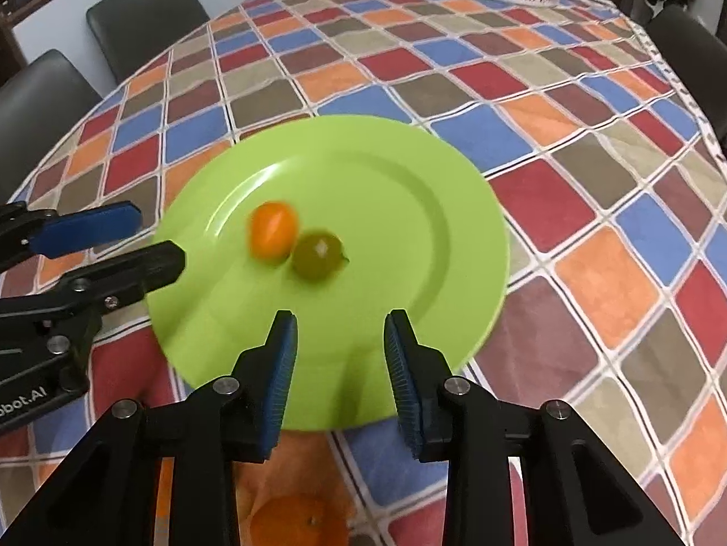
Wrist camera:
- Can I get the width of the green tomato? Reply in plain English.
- The green tomato has a width of 31 mm.
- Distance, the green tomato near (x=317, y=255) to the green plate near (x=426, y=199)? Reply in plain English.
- The distance from the green tomato to the green plate is 82 mm.
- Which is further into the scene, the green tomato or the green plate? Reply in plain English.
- Of the green tomato and the green plate, the one farther from the camera is the green plate.
